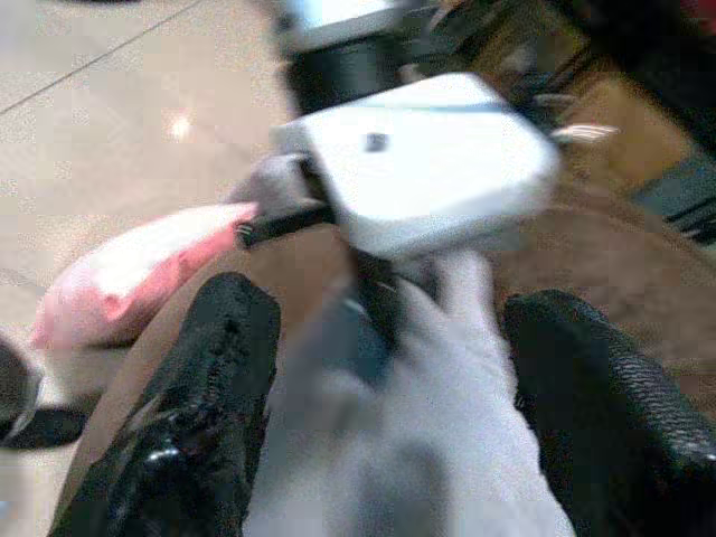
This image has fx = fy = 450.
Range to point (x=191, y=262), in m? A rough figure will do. It's roughly 0.62 m from the lens.
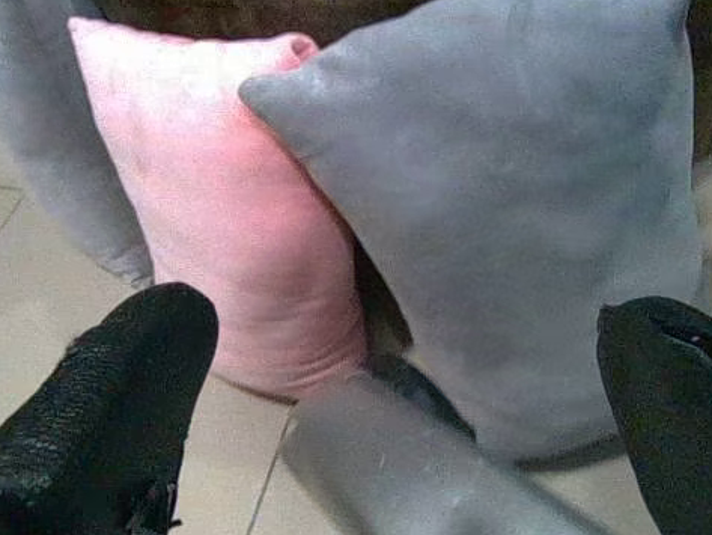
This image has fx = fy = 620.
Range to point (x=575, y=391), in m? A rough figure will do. It's roughly 0.47 m from the lens.
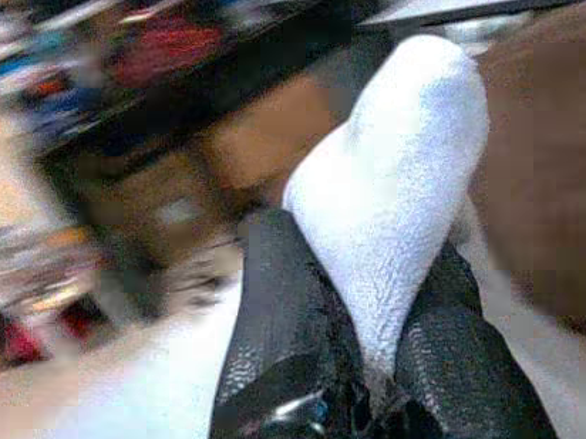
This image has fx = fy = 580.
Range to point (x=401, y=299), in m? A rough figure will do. It's roughly 0.07 m from the lens.
